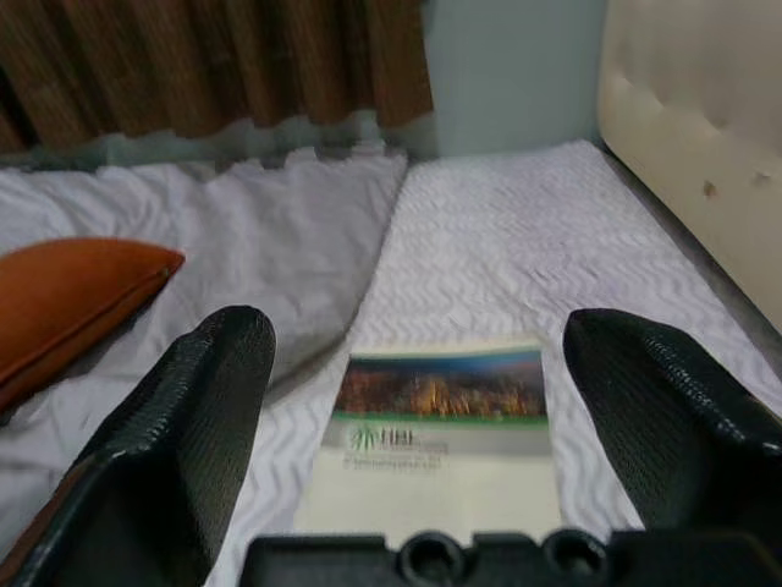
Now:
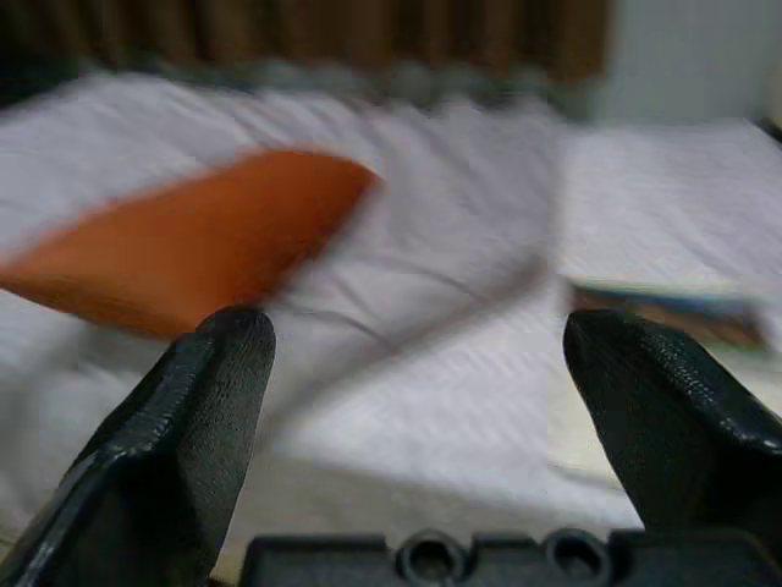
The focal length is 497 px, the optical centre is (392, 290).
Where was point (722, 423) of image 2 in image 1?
on the gripper
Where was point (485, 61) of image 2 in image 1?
[309, 112]
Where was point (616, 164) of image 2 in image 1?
[444, 203]
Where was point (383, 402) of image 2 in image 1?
hidden
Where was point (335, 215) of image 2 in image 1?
[93, 312]
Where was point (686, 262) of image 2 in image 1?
[484, 309]
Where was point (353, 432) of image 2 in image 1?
out of view
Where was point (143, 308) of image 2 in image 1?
out of view
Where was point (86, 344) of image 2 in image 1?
out of view
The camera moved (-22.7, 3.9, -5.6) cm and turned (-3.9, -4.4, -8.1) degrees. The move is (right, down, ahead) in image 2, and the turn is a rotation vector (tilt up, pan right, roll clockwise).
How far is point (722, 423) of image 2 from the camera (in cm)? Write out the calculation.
In image 1: it moves with the camera, so can't triangulate
Depth by eye ≈ 6.2 cm
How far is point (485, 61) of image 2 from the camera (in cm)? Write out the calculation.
In image 1: (309, 112)
Lens distortion: small
With the camera's turn undone = (309, 112) rotated by (3.9, 4.4, 8.1) degrees = (375, 67)
Parallax in x = 375 - 485 = -110 px
Pixels from centre = 375 - 392 = -17 px
Depth = (focal length * move right - pixels from centre * move ahead) / parallax = (497 * (-22.7) - (-17) * (-5.6)) / (-110) = (-11281.9 - 95.2) / (-110) = -11377.1 / (-110) = 103.4 cm
